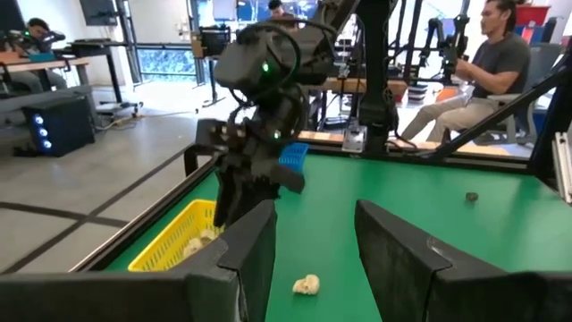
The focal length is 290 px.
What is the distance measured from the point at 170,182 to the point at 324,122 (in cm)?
149.7

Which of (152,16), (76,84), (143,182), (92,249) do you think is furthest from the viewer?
(152,16)

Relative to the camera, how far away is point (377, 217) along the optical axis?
8.7 cm

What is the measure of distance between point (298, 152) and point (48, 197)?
2.219 m

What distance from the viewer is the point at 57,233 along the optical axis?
1680 mm

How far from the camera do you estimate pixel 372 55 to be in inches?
23.73

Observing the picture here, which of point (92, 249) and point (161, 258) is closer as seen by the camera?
point (161, 258)

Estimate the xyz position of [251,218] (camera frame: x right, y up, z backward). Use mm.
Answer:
(-11, -17, -88)

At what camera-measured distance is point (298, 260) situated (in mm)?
412

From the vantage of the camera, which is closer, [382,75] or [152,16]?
[382,75]

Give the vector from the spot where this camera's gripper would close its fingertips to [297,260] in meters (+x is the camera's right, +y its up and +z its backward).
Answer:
(0.002, -0.119, -0.302)

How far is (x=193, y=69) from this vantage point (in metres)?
4.426

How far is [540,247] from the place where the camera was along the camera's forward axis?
43.2 centimetres

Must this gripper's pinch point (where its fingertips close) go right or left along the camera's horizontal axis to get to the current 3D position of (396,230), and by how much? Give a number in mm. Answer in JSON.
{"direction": "right", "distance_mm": 19}

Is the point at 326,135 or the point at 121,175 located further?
the point at 121,175

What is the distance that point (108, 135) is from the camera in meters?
3.176

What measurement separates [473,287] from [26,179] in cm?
305.6

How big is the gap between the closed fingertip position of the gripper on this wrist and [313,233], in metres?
0.372

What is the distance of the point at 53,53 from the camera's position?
113.21 inches

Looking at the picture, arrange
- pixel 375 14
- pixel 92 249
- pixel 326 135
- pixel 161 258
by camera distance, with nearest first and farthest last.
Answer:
pixel 161 258 < pixel 375 14 < pixel 326 135 < pixel 92 249

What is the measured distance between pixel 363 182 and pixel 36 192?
2.488m

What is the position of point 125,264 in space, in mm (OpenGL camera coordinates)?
(-230, -142, -405)

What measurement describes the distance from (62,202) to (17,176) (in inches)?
27.87

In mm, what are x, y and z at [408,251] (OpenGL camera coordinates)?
(28, -20, -67)

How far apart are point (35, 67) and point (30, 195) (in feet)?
4.172

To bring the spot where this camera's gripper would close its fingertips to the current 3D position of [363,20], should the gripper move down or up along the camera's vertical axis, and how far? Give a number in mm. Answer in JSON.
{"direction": "up", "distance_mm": 298}

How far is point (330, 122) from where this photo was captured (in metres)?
2.813
